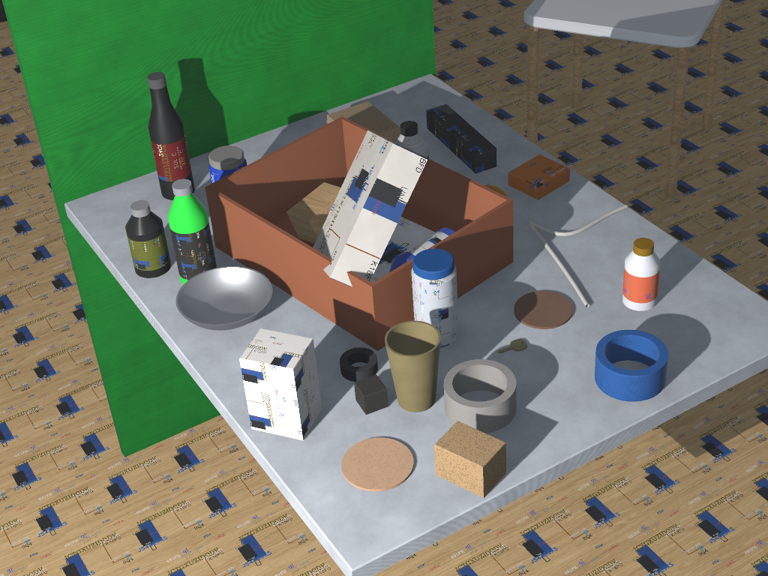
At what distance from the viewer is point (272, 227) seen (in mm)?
1947

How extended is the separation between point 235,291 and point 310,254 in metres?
0.176

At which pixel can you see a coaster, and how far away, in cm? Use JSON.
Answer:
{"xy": [377, 464], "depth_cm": 168.9}

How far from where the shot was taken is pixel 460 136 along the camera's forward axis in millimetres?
2283

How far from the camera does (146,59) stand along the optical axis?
220.8cm

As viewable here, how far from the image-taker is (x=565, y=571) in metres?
2.330

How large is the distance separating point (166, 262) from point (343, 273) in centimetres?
37.2

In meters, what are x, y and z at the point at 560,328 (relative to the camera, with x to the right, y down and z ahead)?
(0.265, 0.061, 1.897)

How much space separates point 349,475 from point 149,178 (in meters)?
0.866

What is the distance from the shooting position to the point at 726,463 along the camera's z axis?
8.268 feet

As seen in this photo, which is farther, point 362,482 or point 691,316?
point 691,316

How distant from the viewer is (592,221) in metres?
2.103

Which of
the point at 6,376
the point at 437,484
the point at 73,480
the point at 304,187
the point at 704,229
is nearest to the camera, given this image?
the point at 437,484

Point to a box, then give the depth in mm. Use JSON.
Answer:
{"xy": [461, 139], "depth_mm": 2275}

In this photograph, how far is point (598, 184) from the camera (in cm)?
335.1

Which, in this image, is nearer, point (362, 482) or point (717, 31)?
point (362, 482)

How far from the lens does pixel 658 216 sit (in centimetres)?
321.6

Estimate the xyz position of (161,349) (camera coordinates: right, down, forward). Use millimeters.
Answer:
(-449, 125, 2551)

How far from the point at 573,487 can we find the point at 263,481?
2.039 feet
